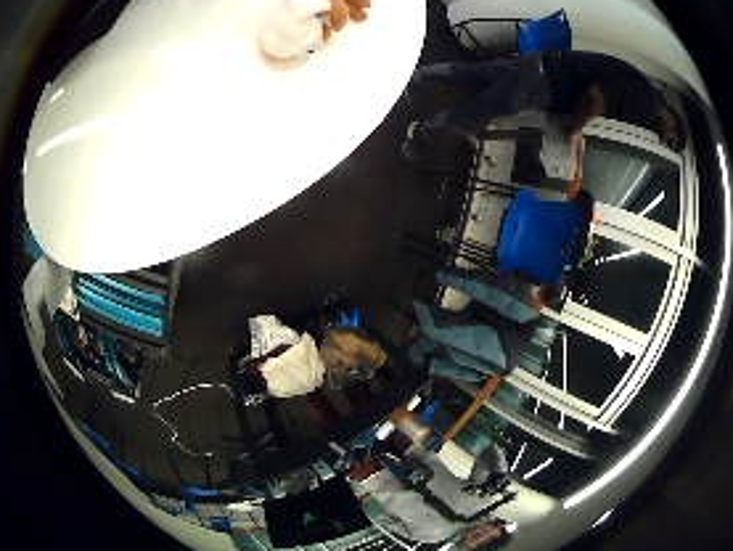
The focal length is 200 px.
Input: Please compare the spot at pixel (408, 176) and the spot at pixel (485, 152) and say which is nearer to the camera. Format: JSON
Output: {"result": "spot at pixel (408, 176)"}
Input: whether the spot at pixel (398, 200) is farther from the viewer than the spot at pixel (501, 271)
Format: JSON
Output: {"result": true}
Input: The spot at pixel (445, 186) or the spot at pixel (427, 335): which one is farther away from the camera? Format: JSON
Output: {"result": "spot at pixel (445, 186)"}
